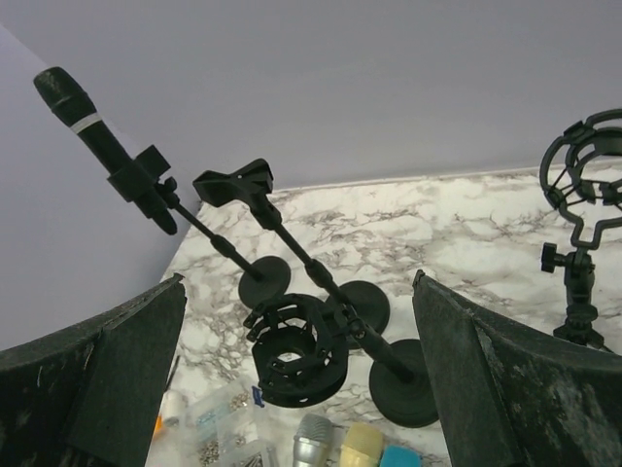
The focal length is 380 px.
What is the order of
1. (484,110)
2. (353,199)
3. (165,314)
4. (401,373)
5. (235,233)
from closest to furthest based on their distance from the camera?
(165,314), (401,373), (484,110), (353,199), (235,233)

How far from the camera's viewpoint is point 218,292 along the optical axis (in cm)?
76.9

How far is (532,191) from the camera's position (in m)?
0.569

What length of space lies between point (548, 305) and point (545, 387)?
0.478 metres

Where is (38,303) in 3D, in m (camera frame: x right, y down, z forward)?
(-0.526, 0.129, 0.721)

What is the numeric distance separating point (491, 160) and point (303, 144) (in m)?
0.334

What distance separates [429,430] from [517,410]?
435mm

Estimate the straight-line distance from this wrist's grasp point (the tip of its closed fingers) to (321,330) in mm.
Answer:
198

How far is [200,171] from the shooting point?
92.9 cm

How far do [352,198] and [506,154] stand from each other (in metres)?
0.278

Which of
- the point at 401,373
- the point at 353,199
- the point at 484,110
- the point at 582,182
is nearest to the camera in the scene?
the point at 582,182

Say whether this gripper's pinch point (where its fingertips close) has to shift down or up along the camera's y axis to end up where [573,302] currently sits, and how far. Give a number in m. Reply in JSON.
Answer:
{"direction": "down", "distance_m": 0.036}

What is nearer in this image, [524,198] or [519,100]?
[519,100]

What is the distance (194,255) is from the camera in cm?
88.1

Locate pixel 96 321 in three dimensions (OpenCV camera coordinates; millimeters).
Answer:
(-58, 23, 102)

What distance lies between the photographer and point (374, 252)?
0.643 metres

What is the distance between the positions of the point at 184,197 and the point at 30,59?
0.422 metres

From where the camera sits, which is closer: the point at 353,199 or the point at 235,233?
the point at 353,199

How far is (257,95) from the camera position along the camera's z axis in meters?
0.668

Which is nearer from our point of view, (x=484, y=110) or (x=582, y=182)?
(x=582, y=182)

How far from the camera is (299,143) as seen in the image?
73.6 centimetres

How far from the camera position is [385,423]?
18.83 inches

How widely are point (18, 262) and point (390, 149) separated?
70.9 centimetres

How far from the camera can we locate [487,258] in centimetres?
54.1

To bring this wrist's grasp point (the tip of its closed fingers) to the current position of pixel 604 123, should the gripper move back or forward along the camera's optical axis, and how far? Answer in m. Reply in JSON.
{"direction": "forward", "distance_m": 0.165}

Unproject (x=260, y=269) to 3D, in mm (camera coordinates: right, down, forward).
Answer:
(-100, 63, 725)

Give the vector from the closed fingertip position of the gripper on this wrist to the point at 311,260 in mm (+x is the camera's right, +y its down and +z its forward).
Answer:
(3, 11, 334)
